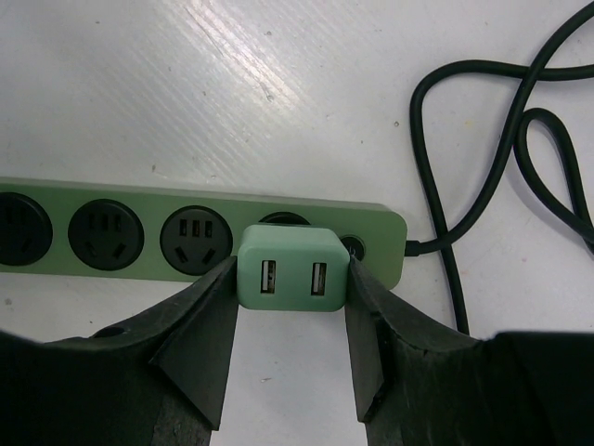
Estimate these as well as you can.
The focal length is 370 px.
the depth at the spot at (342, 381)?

That's 9.5 in.

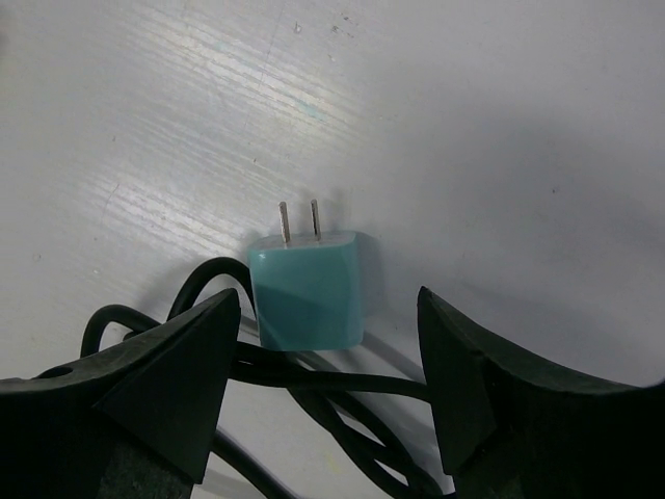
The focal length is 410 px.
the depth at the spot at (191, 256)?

That's 7.3 in.

